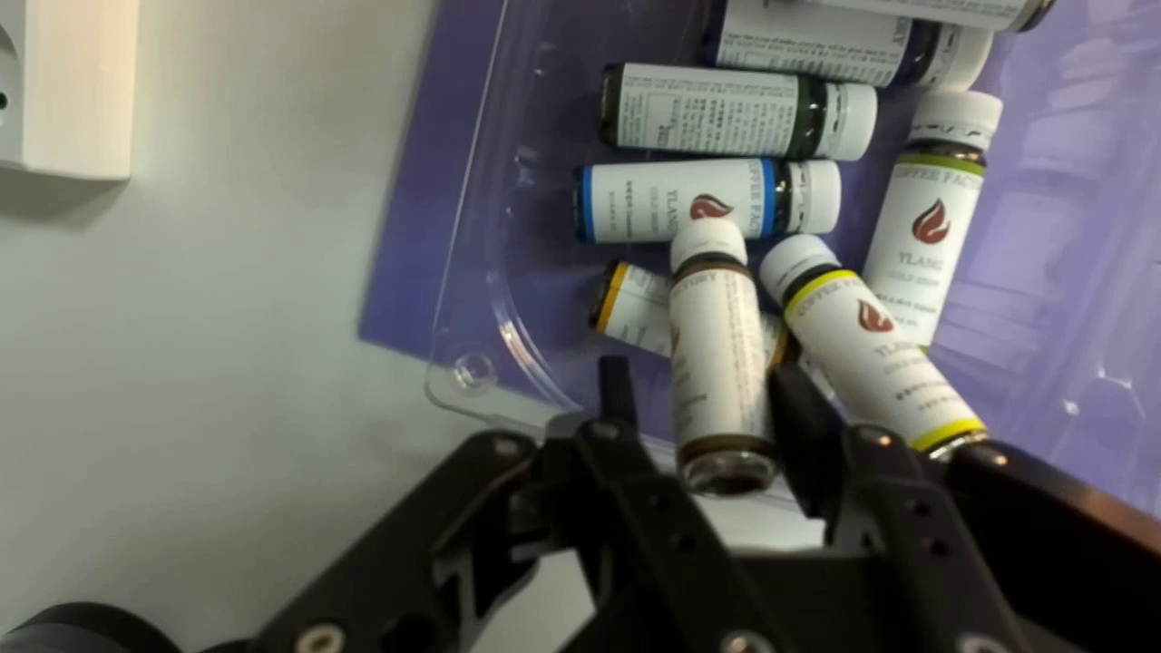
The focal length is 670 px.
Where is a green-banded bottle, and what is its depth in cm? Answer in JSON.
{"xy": [928, 238], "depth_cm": 19.0}
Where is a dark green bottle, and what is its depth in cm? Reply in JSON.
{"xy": [707, 112], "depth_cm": 19.1}
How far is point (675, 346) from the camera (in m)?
0.175
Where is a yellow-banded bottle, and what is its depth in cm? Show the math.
Position in the image: (875, 357)
Opposite edges: (829, 384), (900, 325)
Span in the image = √((900 − 829)² + (384 − 325)²) = 92 px
True span ≈ 2.4 cm
Distance = focal length × true span ÷ span in the image = 670 × 2.4 ÷ 92 = 17.5 cm
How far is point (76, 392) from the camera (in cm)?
26.0
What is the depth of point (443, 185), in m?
0.229
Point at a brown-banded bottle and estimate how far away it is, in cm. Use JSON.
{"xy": [721, 363], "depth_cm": 16.0}
